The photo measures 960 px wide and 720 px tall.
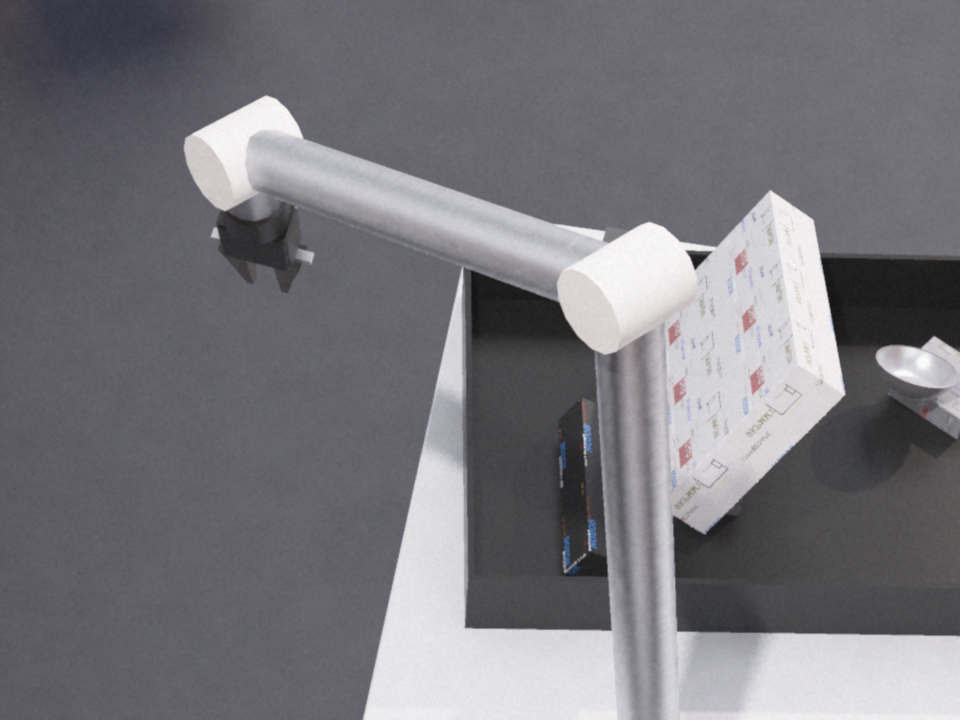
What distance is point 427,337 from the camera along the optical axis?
141.72 inches

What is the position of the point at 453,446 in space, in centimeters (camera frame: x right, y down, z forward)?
(-2.5, 8.2, 249.2)

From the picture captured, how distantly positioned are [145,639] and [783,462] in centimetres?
107.0

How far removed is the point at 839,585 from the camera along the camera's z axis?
91.09 inches

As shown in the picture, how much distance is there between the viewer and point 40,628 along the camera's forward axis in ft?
10.704

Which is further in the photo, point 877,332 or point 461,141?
point 461,141

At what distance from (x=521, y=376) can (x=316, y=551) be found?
87.8 cm

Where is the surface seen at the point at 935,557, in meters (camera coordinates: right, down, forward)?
(0.422, 0.183, 2.428)

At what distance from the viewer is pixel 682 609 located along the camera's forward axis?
2.338 meters

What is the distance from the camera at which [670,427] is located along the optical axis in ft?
7.808

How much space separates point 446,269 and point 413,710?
145.1 cm

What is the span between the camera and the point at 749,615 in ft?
7.698

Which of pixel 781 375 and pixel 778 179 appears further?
pixel 778 179

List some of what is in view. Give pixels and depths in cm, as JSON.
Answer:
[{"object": "bowl", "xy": [915, 372], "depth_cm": 252.9}]

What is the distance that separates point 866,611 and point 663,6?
1.882 m

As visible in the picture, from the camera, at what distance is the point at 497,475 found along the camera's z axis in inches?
97.15

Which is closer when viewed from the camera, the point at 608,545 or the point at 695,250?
the point at 608,545

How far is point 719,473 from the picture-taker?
7.526 ft
